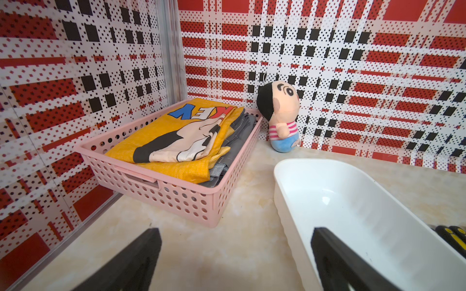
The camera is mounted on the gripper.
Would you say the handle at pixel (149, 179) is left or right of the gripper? left
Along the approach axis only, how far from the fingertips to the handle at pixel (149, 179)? 11.6cm
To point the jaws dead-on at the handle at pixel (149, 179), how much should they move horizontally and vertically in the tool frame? left 11.7cm, then down 5.3cm
